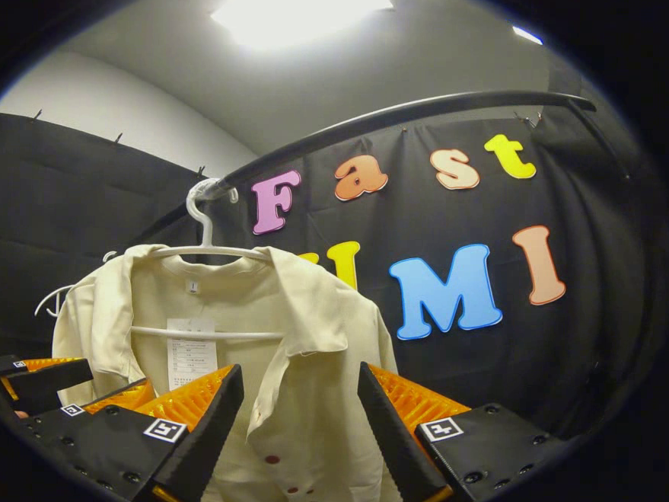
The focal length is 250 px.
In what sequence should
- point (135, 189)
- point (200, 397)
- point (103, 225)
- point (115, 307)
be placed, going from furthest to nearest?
point (135, 189)
point (103, 225)
point (115, 307)
point (200, 397)

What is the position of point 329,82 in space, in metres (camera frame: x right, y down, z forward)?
(0.021, -1.719, 1.707)

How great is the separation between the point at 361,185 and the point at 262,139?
198.8 cm

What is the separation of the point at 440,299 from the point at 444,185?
0.481 meters

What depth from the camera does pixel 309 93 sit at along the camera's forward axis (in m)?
1.815

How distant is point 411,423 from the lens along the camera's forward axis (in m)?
0.073

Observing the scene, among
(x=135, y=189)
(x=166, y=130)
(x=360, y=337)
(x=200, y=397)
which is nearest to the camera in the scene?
(x=200, y=397)

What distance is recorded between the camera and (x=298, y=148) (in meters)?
0.193

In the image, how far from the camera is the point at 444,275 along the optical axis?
74.2 centimetres

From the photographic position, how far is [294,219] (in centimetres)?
103.2

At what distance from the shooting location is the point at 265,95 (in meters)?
1.766

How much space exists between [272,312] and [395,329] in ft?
2.029

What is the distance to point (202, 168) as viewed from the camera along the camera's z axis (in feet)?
4.453

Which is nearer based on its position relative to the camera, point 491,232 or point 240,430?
point 240,430

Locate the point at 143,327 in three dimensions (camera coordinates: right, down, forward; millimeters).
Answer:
(-182, 83, 171)

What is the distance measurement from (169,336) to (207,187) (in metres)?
0.184

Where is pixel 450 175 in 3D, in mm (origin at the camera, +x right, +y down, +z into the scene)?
(468, -338, 850)

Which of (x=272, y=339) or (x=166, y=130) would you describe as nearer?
(x=272, y=339)

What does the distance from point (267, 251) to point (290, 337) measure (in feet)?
0.334

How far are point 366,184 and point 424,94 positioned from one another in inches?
72.73

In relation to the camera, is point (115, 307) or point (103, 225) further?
point (103, 225)

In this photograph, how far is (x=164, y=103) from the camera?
1.370 meters

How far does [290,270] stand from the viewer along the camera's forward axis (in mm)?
232
